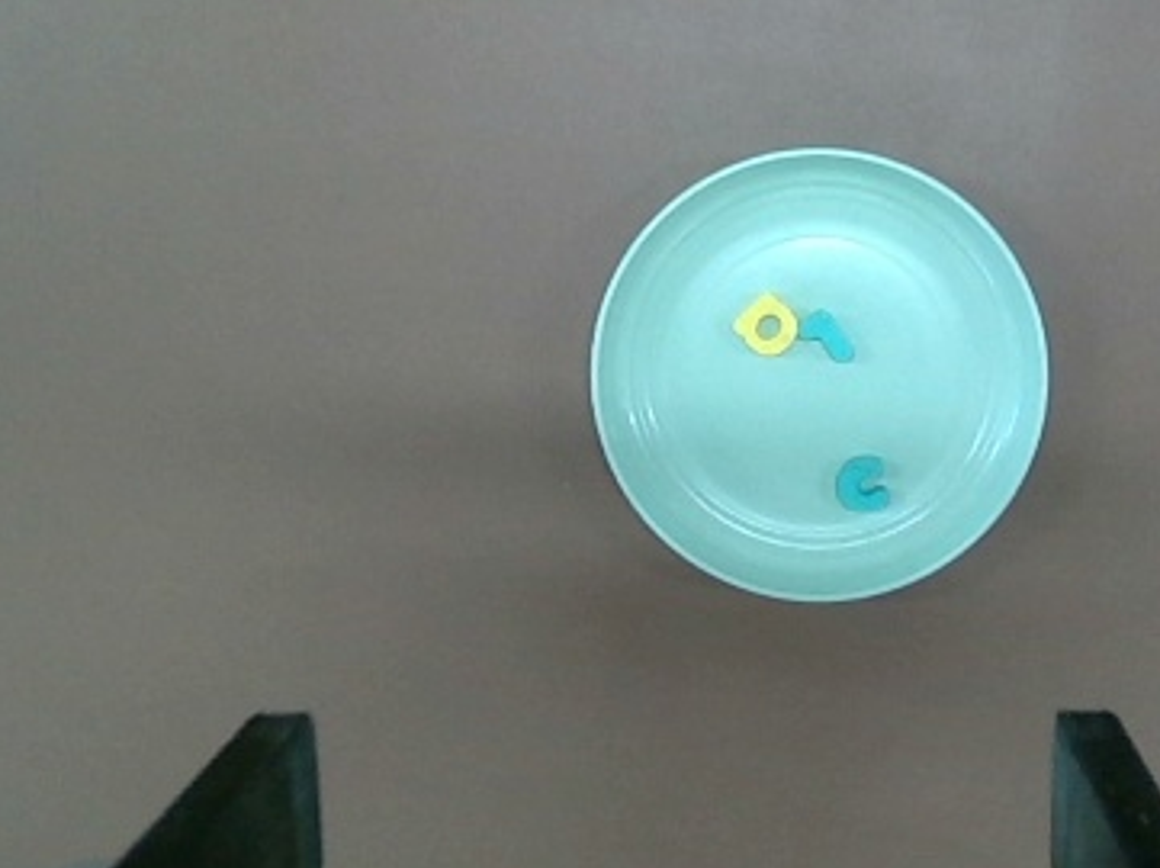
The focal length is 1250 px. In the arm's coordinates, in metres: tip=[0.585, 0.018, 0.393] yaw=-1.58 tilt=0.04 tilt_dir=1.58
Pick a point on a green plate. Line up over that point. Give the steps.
Green plate: at (817, 335)
Spot straight below the gripper: (778, 329)
Gap right in the picture: about 0.017 m
Gap up in the picture: about -0.003 m
Picture right, in the arm's axes = (cos(yaw), sin(yaw)) = (cos(-1.58), sin(-1.58)) = (-0.009, -1.000)
Picture up, in the arm's axes = (-sin(yaw), cos(yaw)) = (1.000, -0.009)
Move = gap right * picture right + gap up * picture up = 0.017 * (-0.009, -1.000) + (-0.003) * (1.000, -0.009) = (-0.003, -0.017) m
Goal = tip + move = (0.585, 0.018) + (-0.003, -0.017) = (0.582, 0.001) m
Distance to move = sqrt((-0.003)^2 + (-0.017)^2) = 0.017 m
Lined up to begin with (within 0.02 m)? 0.017 < 0.02, so yes
